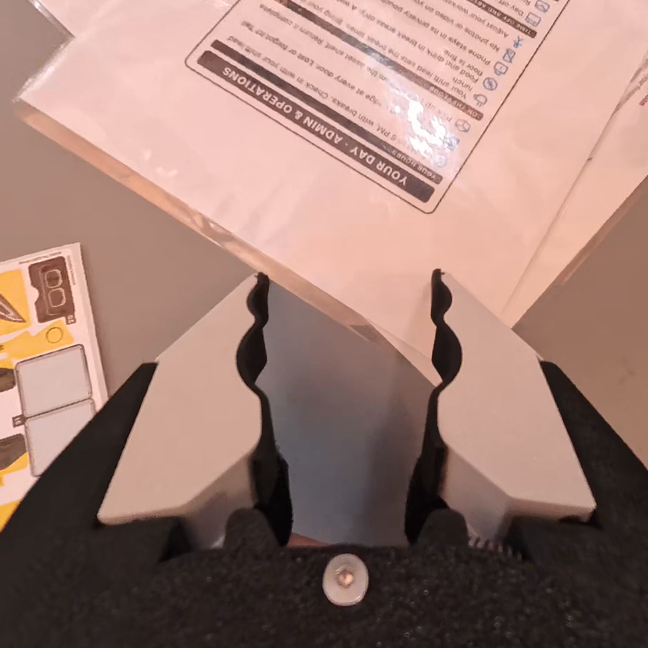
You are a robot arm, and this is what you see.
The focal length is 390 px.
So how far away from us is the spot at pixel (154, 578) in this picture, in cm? Roughly 5.3 cm.
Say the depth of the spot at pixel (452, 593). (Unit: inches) It's about 1.9 in away.
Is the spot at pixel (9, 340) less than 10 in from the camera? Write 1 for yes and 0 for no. 1
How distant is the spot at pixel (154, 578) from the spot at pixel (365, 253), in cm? Approximately 12.8 cm.
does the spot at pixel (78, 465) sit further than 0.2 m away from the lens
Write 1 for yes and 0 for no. 0
